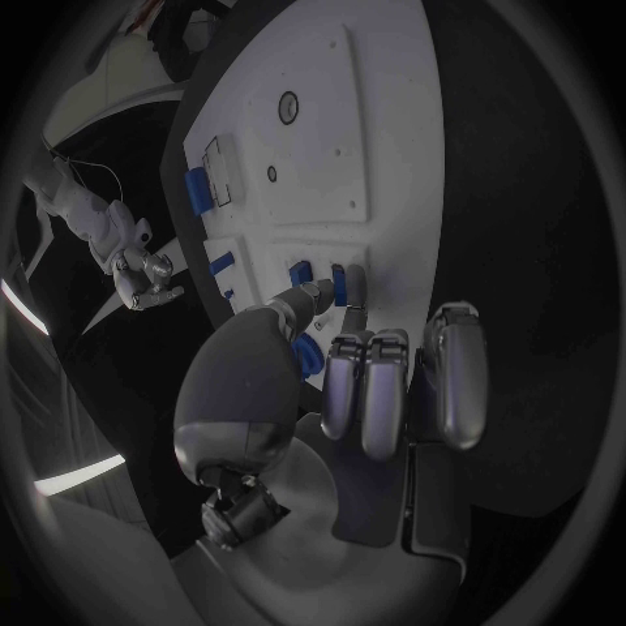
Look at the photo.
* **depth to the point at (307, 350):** 23.8 centimetres
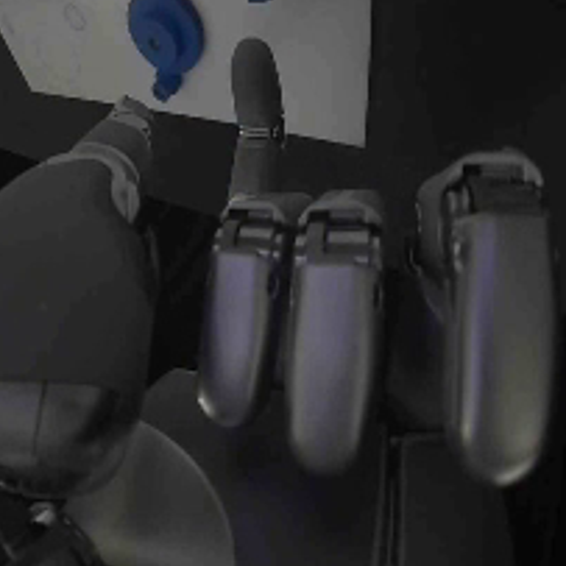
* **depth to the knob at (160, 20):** 21.6 centimetres
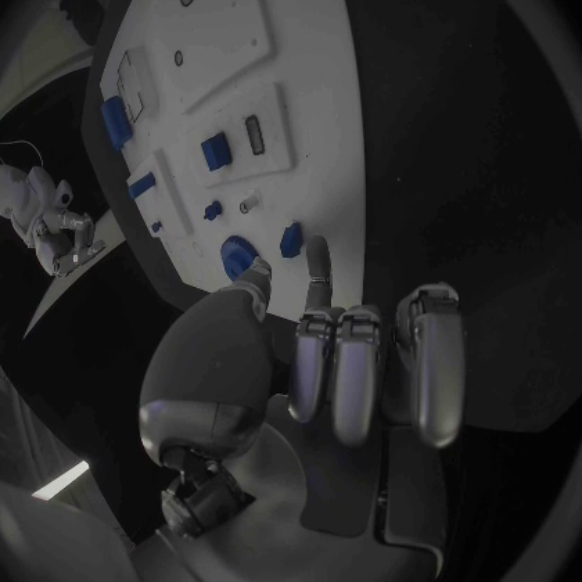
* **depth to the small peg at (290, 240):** 15.0 centimetres
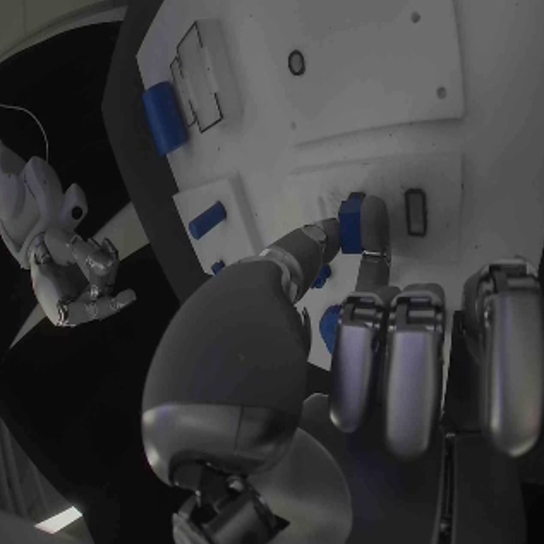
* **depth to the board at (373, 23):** 7.8 centimetres
